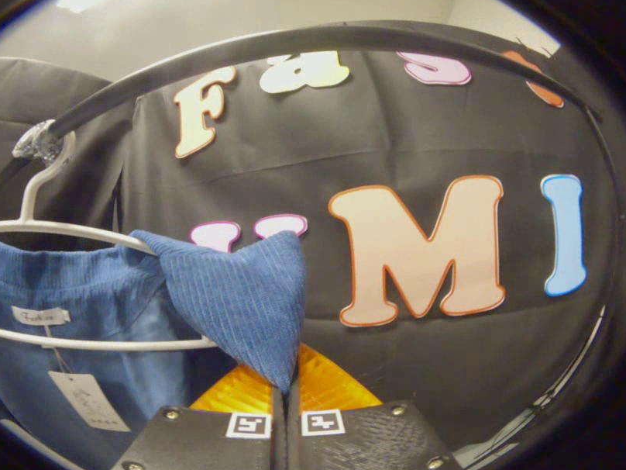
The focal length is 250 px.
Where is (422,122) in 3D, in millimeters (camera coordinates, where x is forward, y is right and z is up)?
(448, 244, 273)

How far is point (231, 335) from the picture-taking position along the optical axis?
10.3cm

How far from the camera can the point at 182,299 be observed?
109 millimetres

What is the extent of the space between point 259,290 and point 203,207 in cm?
58.2

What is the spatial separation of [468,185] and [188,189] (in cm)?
70.2

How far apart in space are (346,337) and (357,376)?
0.373 ft

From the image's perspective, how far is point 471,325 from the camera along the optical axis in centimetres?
40.8

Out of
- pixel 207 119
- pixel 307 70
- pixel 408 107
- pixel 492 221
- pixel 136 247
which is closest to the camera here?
pixel 136 247

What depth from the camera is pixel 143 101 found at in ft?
2.392

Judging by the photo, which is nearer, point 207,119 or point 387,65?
point 387,65

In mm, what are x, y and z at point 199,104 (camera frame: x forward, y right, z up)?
(623, -342, 476)

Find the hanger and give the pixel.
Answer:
(48, 227)

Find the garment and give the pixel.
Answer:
[79,320]

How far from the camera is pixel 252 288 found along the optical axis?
115mm

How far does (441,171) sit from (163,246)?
0.490 m

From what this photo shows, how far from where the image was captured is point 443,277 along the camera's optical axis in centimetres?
42.9

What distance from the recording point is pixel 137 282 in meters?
0.128

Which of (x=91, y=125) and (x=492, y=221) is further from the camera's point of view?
(x=91, y=125)

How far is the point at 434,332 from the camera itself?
1.415 feet
